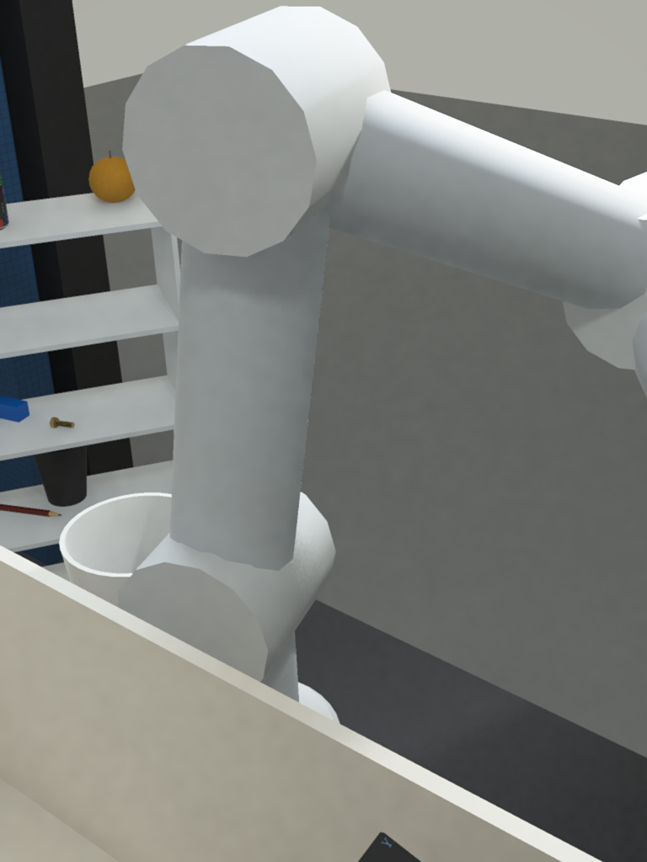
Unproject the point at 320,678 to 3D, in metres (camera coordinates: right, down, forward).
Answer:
(-0.002, 0.155, 0.752)

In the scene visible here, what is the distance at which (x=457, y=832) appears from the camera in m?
0.432

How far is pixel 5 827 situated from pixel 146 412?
1110mm

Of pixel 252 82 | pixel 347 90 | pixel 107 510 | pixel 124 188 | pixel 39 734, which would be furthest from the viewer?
pixel 124 188

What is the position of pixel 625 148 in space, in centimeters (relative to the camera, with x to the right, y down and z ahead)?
(114.5, -107.1, 454.1)

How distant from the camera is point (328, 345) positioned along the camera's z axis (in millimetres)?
3028

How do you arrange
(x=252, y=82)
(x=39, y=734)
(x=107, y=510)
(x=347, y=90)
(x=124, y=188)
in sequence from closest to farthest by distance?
(x=252, y=82) → (x=347, y=90) → (x=39, y=734) → (x=107, y=510) → (x=124, y=188)

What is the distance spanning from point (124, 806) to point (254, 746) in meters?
0.133

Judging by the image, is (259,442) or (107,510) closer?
(259,442)

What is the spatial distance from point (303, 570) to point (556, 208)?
0.215 meters

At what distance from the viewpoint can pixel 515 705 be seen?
72.3 centimetres

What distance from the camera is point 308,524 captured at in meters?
0.617

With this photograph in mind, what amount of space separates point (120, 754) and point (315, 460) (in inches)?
76.23

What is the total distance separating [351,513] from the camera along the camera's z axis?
231.6 centimetres

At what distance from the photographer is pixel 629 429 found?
2572 mm

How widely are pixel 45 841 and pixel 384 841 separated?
0.400 m

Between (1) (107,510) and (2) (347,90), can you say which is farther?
(1) (107,510)

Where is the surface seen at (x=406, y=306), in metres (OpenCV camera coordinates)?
(0.224, -0.335, 3.234)

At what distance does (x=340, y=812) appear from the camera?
476mm

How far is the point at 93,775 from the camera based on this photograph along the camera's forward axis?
604mm

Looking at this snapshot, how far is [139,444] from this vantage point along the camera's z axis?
102.33 inches

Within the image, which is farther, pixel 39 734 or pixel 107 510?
pixel 107 510

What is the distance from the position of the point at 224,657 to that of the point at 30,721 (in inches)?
4.89
